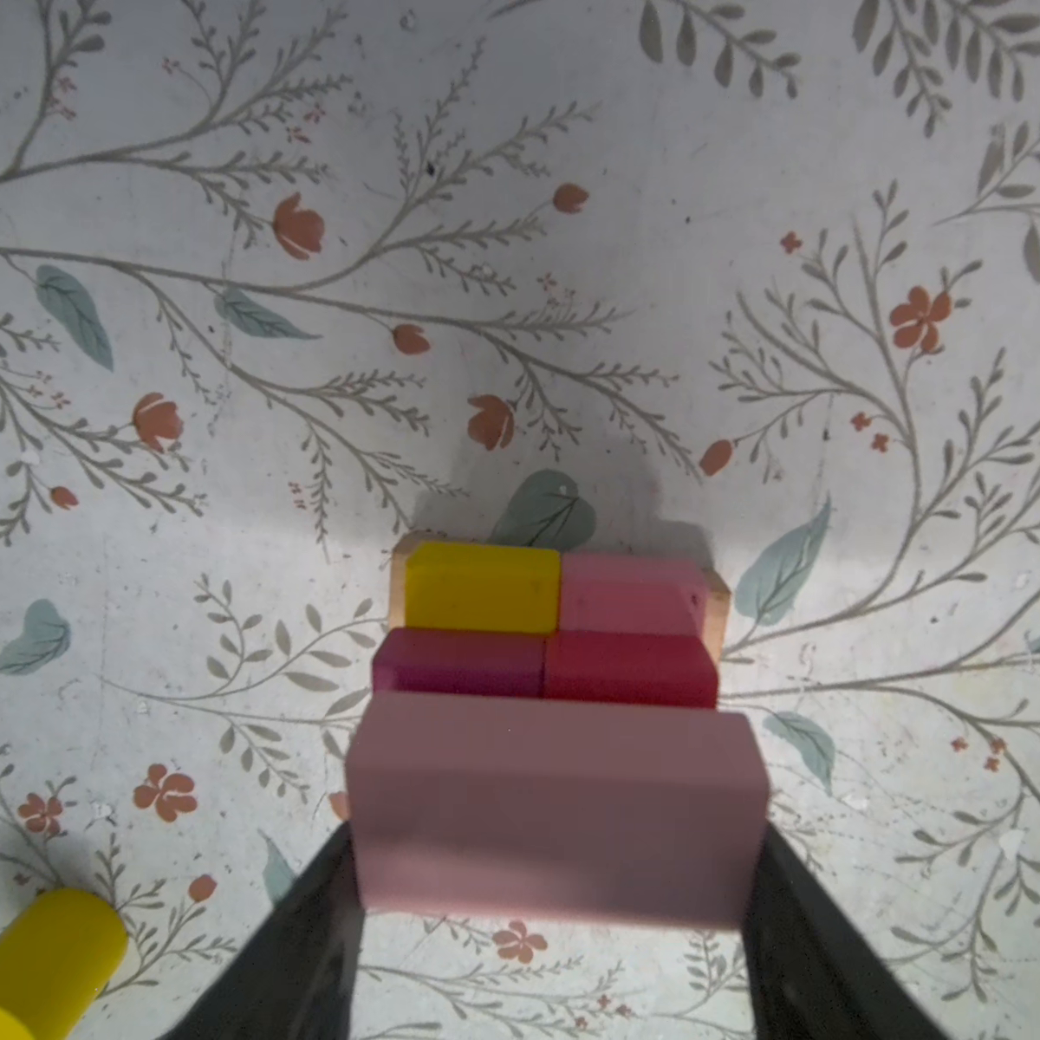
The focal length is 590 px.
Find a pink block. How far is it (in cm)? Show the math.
Position in the image: (524, 807)
Opposite edges: (350, 800), (765, 820)
Size in pixels = sqrt((765 - 350)^2 + (820 - 800)^2) = 415 px
True size: about 6.0 cm
Distance = focal length * true size / size in pixels = 590 * 6.0 / 415 = 8.5 cm
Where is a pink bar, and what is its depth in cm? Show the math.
Position in the image: (622, 594)
Opposite edges: (560, 591), (707, 598)
Size in pixels = sqrt((707 - 560)^2 + (598 - 591)^2) = 147 px
True size: about 2.8 cm
Distance = focal length * true size / size in pixels = 590 * 2.8 / 147 = 11.2 cm
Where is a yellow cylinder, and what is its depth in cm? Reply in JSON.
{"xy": [22, 994], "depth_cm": 14.2}
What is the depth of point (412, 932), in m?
0.167
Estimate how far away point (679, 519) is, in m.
0.139
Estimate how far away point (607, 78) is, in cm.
11.9
